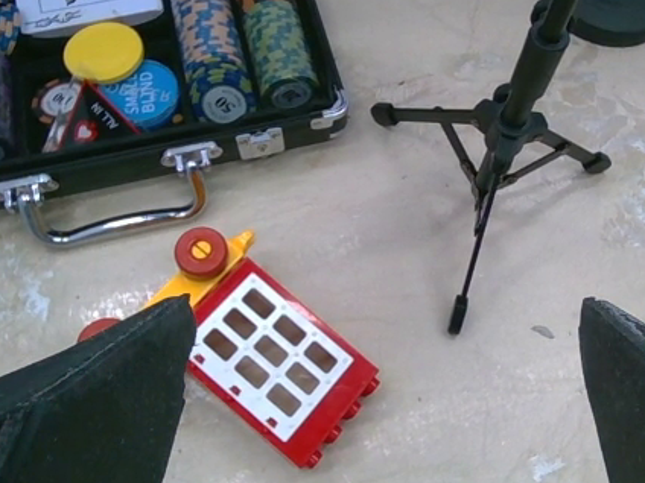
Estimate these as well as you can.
The distance from the camera to point (122, 334) comes out to 0.12 m.
By my estimate, point (379, 357) is 0.39 m from the camera.
The estimated depth of point (533, 67) from the camera is 0.29 m.
